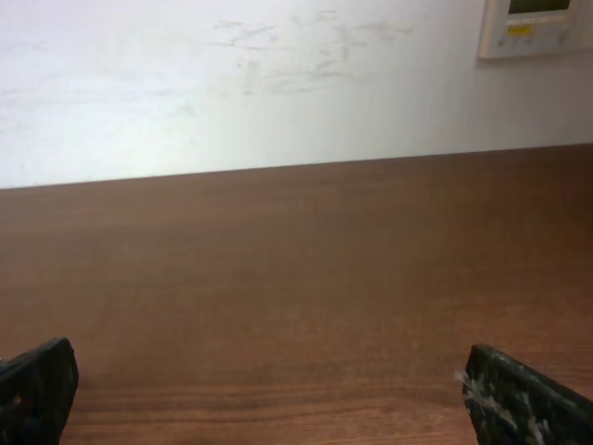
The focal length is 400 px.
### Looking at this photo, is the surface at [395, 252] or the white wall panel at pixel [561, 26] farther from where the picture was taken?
the white wall panel at pixel [561, 26]

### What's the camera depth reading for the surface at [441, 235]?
17.5 inches

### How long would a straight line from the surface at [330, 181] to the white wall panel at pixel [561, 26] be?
14.8 inches

